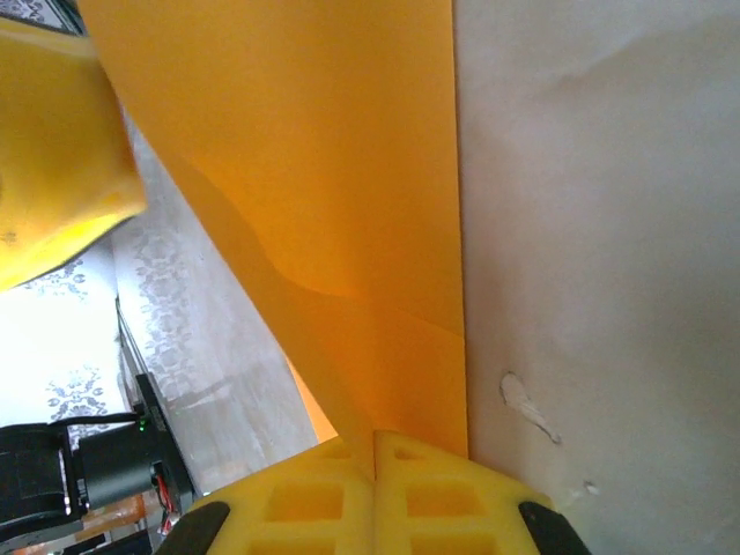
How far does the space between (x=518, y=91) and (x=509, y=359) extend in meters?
0.039

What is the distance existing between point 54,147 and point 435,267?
0.201 feet

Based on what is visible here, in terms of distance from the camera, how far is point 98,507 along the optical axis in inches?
14.73

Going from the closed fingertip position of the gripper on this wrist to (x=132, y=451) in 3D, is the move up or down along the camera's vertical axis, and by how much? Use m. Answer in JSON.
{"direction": "down", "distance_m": 0.110}

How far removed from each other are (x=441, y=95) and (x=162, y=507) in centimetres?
46.0

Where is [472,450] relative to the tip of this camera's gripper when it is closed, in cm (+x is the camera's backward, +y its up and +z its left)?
(1.3, 0.5, -1.8)

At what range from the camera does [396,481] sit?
0.069 m

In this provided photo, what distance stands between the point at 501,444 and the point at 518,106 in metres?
0.052

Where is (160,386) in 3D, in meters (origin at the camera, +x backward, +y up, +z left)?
(-0.415, -0.096, 0.193)

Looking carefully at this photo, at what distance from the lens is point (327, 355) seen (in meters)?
0.089

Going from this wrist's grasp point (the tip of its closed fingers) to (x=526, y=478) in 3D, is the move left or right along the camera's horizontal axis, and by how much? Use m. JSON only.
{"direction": "right", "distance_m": 0.024}

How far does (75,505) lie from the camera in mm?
357

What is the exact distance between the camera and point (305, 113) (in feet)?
0.283

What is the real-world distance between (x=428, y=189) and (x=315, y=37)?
0.116ft

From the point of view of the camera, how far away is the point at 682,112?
47 millimetres

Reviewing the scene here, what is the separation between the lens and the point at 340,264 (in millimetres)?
89

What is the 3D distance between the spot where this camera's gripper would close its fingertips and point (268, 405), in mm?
83

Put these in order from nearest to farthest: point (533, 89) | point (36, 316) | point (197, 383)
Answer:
point (533, 89)
point (197, 383)
point (36, 316)

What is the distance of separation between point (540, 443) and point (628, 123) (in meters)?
0.046

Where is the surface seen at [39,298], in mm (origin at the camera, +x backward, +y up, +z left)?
(-604, -22, 443)

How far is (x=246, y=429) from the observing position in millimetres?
196

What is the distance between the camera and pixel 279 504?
0.226 ft

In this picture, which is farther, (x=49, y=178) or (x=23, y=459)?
(x=23, y=459)

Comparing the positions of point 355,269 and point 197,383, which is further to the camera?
point 197,383

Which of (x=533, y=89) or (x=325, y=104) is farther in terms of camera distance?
(x=325, y=104)

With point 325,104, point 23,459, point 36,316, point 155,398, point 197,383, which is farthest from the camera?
point 36,316

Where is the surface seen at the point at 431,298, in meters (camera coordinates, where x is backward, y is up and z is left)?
(-0.080, -0.003, -0.011)
